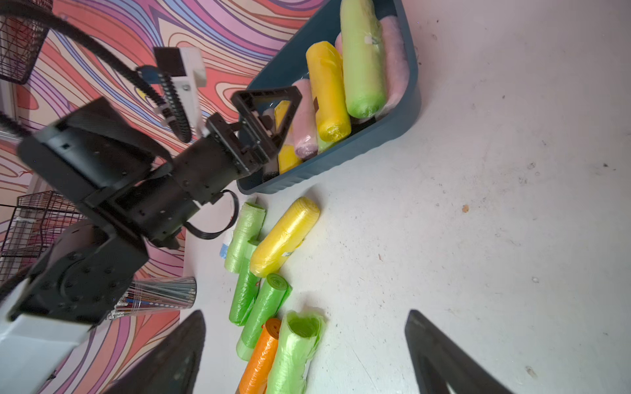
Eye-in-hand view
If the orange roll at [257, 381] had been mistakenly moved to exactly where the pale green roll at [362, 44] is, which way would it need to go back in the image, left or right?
Left
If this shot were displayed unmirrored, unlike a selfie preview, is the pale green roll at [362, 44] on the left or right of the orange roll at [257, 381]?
Right
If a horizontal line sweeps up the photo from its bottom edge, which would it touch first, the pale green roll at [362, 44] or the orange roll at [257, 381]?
The orange roll
